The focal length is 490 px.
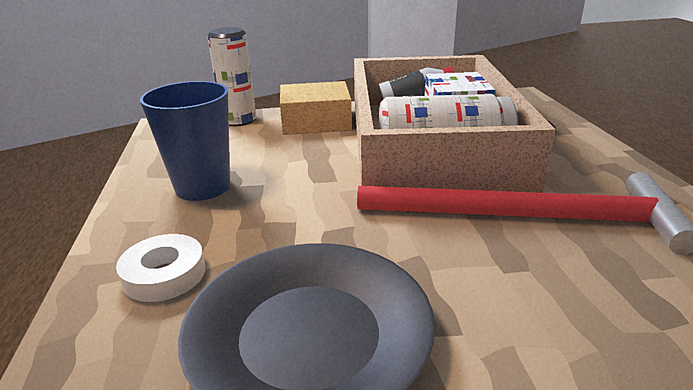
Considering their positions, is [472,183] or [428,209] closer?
[428,209]

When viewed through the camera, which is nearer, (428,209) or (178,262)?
(178,262)

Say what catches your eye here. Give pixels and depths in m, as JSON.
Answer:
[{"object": "box", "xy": [315, 107], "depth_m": 0.688}, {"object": "hammer", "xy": [545, 206], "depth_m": 0.484}, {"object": "cup", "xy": [192, 136], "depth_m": 0.501}]

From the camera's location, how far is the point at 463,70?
2.506ft

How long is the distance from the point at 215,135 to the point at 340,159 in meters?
0.17

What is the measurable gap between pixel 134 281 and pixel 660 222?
1.540 feet

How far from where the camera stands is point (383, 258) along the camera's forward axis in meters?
0.42

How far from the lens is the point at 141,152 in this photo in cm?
66.5

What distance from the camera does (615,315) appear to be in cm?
38.0

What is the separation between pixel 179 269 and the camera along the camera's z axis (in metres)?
0.41

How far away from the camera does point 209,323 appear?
36.5 cm

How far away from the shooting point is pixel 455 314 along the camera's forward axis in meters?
0.39

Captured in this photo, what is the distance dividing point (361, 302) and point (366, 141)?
0.18m

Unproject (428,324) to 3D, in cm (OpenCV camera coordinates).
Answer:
(5.8, 9.2, 35.1)

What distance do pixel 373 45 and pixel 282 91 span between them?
168.3 centimetres

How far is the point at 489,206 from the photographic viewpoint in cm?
49.2

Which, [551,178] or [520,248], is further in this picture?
[551,178]

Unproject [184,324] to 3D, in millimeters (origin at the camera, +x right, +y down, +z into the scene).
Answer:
(-117, 94, 356)
